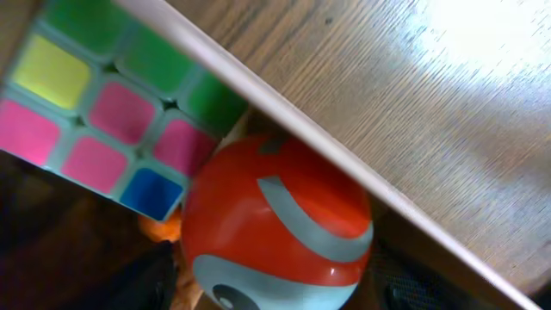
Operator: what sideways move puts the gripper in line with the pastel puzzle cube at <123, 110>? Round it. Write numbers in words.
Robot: left by four centimetres
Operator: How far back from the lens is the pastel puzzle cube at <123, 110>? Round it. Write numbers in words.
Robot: eight centimetres
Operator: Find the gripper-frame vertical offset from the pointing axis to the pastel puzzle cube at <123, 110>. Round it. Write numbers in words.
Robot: up by five centimetres
